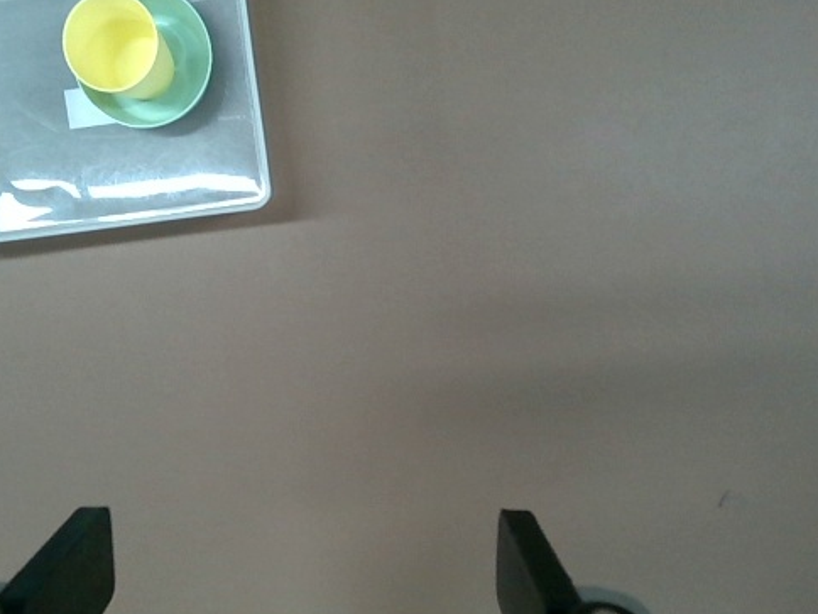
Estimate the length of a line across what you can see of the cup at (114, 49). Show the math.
True size ≈ 7.4 cm
Endpoints: (73, 70), (156, 29)
Size in the image = √((156 − 73)² + (70 − 29)²) = 93 px
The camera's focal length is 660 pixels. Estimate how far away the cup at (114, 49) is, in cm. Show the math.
Depth = focal length × true size ÷ size in the image = 660 × 7.4 ÷ 93 = 52.5 cm
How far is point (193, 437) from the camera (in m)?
0.628
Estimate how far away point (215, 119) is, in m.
0.605
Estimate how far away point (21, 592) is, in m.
0.116
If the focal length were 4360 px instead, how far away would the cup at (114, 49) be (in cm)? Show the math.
Depth = focal length × true size ÷ size in the image = 4360 × 7.4 ÷ 93 = 346.9 cm
